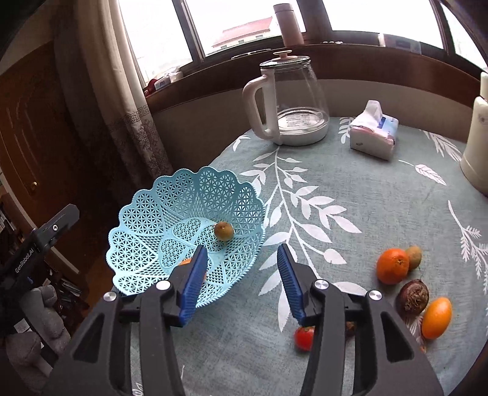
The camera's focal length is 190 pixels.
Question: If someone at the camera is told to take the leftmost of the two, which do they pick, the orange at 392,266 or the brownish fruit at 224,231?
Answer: the brownish fruit

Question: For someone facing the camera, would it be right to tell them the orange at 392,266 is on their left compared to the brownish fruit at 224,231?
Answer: yes

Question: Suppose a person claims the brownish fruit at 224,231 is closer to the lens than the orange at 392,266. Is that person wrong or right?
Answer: wrong

